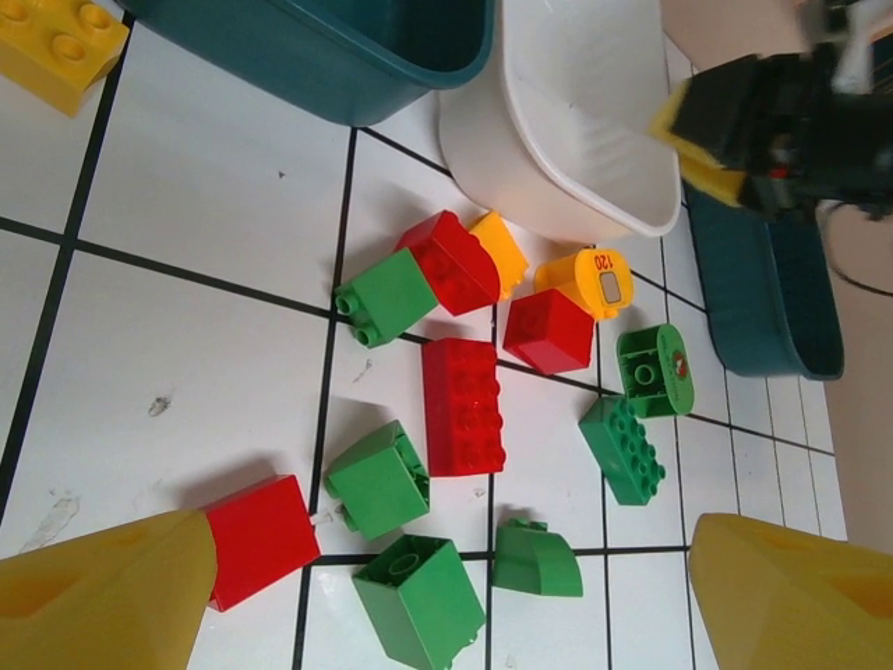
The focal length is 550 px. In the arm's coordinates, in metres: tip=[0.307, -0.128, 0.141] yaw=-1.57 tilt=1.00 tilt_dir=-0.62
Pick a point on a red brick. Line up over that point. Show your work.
Red brick: pixel (258, 538)
Going straight down, the gripper lands at: (190, 522)
Offset right in the image ≈ 0.019 m
Offset up in the image ≈ -0.005 m
Image right, in the arm's axes = (cos(yaw), sin(yaw)) = (cos(-1.57), sin(-1.57)) = (0.001, -1.000)
Image up, in the arm's axes = (-sin(yaw), cos(yaw)) = (1.000, 0.001)
Move = offset right · image right + offset up · image up = 0.019 · (0.001, -1.000) + (-0.005) · (1.000, 0.001) = (-0.005, -0.019) m
Target = tip + move = (0.307, -0.128) + (-0.005, -0.019) = (0.302, -0.147) m
Distance to move = √((-0.005)² + (-0.019)²) = 0.01965 m
Lined up before moving (within 0.02 m)? 0.01965 < 0.02, so yes
